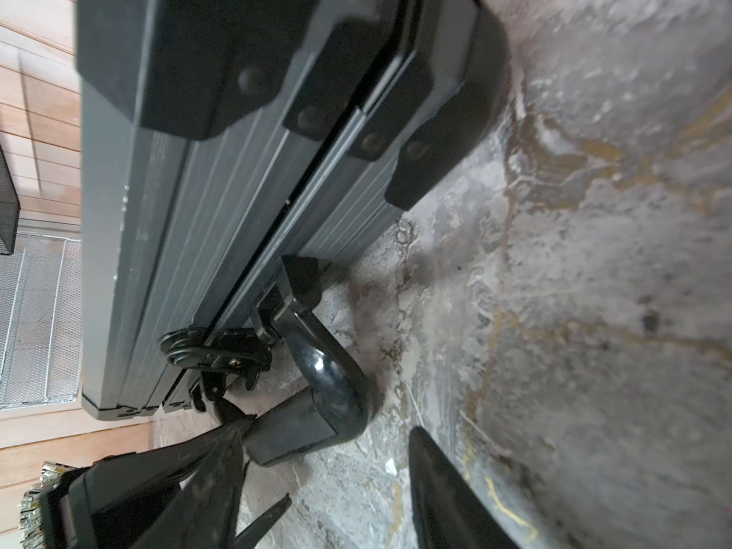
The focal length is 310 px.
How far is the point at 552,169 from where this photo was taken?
0.093 metres

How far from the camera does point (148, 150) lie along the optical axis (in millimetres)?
66

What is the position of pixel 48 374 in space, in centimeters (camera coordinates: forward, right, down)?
(54.2, -64.0, 19.0)

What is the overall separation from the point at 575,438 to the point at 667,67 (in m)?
0.084

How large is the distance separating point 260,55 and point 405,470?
0.447 feet

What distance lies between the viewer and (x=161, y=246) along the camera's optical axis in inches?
3.72

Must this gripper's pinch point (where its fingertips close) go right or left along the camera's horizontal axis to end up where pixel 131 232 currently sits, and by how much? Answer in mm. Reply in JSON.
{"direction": "left", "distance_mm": 60}

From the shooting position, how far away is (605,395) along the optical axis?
0.083m

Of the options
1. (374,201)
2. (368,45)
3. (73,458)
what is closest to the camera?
(368,45)

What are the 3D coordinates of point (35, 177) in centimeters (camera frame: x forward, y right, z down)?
(54.2, -67.6, -18.6)

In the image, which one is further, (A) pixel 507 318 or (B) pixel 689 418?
(A) pixel 507 318

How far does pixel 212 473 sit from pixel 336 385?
57mm

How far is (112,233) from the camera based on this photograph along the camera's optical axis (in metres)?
0.086

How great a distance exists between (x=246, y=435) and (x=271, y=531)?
0.239 feet

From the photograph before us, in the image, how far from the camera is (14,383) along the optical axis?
0.509 meters

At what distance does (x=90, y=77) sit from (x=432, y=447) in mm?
112

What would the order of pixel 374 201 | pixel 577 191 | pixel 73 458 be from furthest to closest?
pixel 73 458 → pixel 374 201 → pixel 577 191

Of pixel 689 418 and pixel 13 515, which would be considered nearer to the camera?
pixel 689 418

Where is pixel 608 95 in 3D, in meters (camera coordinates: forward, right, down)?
(0.085, 0.060, -0.042)

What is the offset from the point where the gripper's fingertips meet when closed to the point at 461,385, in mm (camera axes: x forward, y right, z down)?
(14, 43, -15)

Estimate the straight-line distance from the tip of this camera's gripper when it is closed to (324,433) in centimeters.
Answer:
4.3

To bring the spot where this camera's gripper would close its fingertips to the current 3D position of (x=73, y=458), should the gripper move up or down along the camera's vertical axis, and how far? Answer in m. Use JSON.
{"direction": "down", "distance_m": 0.321}

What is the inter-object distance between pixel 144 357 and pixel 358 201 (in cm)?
14.8

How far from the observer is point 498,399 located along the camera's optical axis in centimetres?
10.1

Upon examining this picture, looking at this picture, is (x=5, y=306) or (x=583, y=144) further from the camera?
(x=5, y=306)

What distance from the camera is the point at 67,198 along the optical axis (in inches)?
24.05

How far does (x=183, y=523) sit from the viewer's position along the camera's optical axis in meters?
0.058
